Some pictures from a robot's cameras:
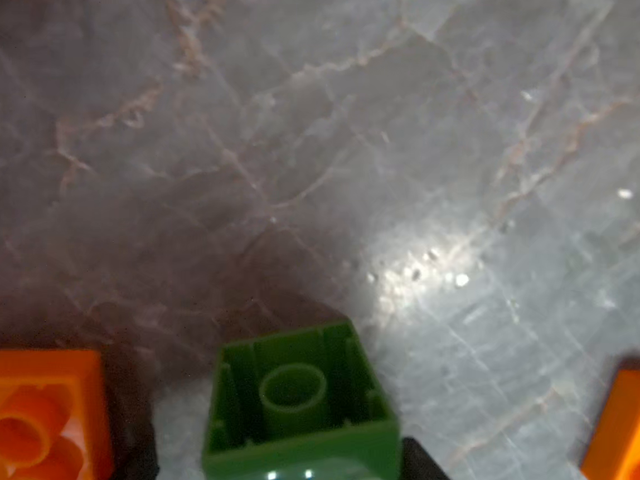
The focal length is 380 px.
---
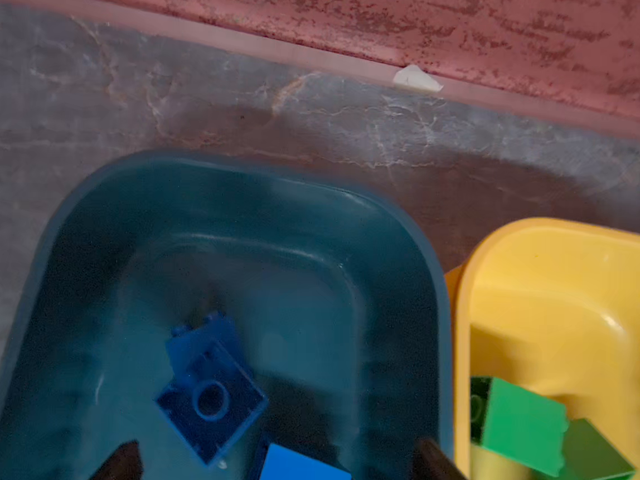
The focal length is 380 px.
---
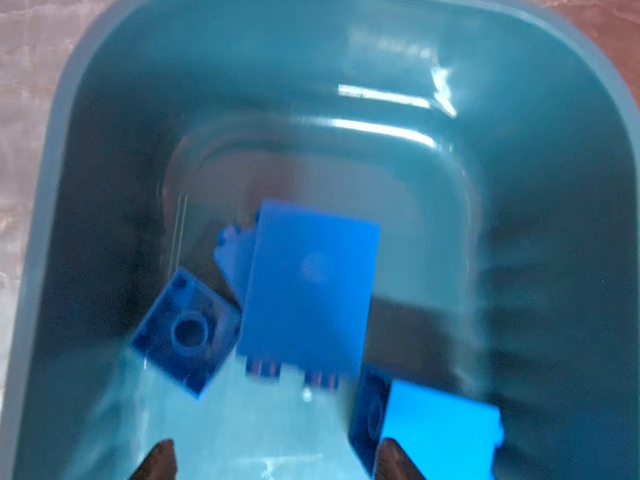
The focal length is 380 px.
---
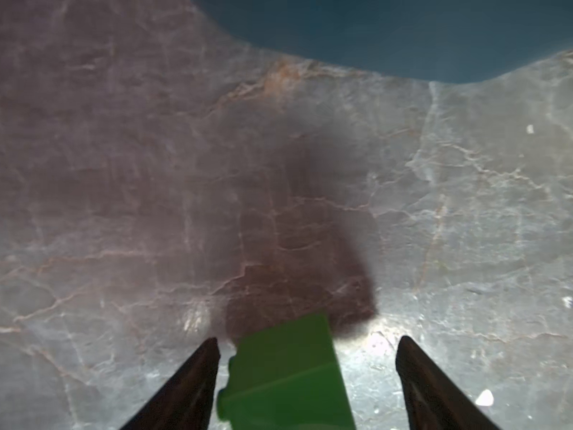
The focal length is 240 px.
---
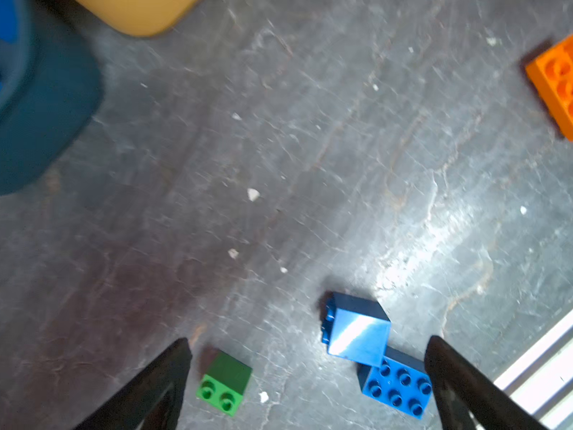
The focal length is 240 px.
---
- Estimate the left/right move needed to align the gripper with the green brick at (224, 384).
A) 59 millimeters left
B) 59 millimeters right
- A)
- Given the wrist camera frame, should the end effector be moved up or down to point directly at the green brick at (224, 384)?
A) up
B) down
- B)
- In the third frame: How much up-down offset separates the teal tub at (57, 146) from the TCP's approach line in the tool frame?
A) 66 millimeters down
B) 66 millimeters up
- B)
